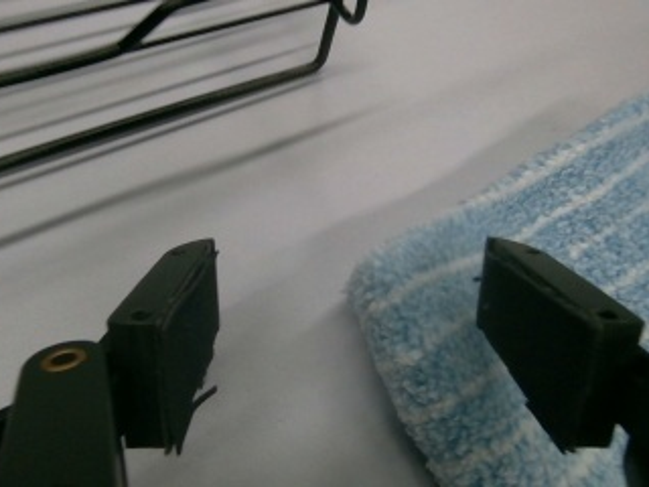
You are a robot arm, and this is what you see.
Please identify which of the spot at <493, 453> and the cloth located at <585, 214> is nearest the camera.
The spot at <493, 453>, by the look of it.
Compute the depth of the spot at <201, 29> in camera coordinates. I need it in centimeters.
Roughly 17.0 cm.
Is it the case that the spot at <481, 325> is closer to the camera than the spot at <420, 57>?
Yes
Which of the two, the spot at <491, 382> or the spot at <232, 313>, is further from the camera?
Looks like the spot at <232, 313>.
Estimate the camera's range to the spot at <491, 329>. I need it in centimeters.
That's 9.6 cm.
